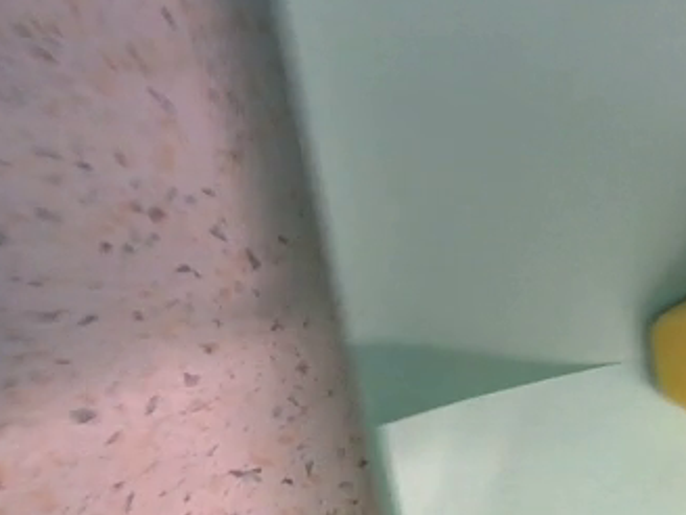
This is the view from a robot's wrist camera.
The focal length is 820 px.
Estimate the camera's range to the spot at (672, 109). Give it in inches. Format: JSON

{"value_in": 5.4}

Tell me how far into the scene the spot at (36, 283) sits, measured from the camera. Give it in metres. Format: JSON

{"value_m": 0.151}

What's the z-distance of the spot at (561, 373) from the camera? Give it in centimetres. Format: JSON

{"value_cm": 13.9}

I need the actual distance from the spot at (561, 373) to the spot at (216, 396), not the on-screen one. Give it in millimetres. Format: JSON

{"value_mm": 68}

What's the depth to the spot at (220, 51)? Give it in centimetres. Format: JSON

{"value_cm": 17.2}

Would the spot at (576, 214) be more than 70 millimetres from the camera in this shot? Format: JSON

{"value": true}

